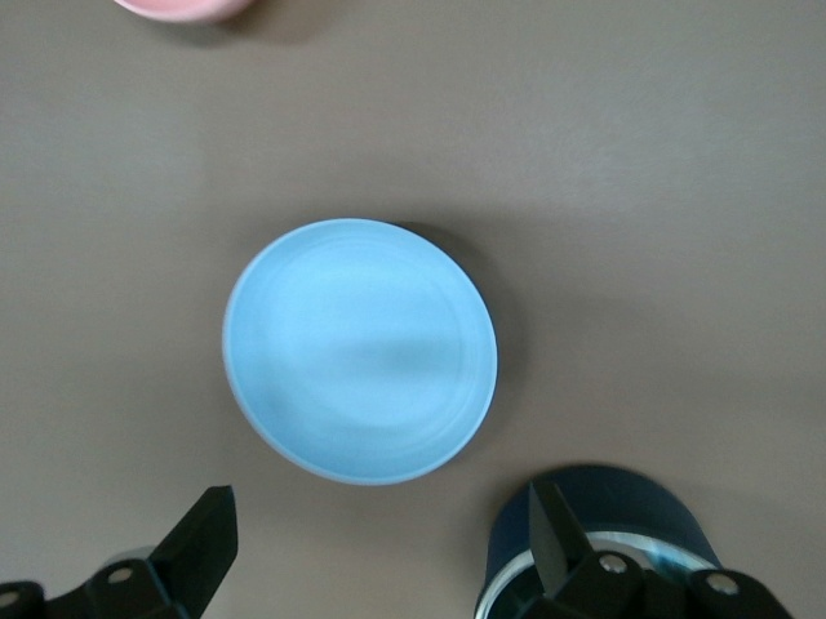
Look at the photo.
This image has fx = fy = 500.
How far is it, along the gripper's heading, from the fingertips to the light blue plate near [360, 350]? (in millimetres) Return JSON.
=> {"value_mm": 219}
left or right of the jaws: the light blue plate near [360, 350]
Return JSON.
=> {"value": "left"}
